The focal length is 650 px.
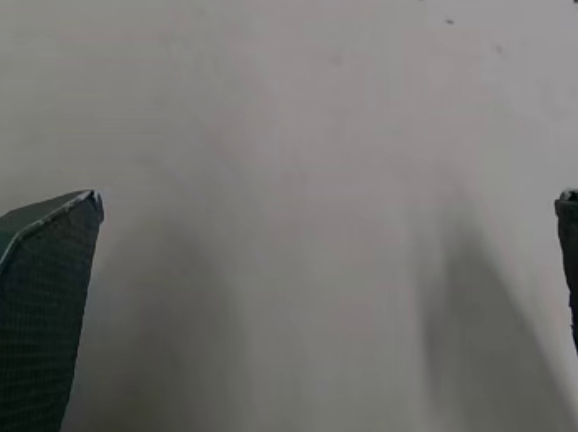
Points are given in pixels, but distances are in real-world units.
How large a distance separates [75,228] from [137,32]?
74 mm

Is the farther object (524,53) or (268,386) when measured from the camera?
(524,53)

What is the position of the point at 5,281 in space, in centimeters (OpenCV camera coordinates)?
(-3.0, 0.7, 6.9)

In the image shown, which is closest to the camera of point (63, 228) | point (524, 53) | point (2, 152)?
point (63, 228)

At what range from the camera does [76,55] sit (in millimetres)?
139

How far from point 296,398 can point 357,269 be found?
1.05 inches

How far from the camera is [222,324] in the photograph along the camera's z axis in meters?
0.105

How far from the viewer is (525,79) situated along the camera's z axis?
0.164m

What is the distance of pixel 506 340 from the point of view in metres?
0.112

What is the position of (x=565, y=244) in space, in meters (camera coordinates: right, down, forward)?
(0.040, 0.004, 0.097)

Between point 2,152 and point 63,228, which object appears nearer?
point 63,228

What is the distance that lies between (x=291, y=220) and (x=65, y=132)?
47mm

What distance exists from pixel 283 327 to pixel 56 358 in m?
0.038

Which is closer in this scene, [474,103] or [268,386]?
[268,386]

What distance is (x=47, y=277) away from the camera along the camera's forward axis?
0.258 ft

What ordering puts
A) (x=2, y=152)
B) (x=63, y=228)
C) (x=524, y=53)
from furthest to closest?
(x=524, y=53) → (x=2, y=152) → (x=63, y=228)

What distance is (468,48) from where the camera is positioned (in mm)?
169

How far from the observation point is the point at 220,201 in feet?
0.397

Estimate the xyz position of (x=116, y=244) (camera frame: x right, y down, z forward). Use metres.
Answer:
(-0.029, 0.005, 0.110)

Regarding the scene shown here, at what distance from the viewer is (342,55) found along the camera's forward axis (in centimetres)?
15.7

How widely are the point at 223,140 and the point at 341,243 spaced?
3.2 centimetres

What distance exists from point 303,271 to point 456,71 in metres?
0.077

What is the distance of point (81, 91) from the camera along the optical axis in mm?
132
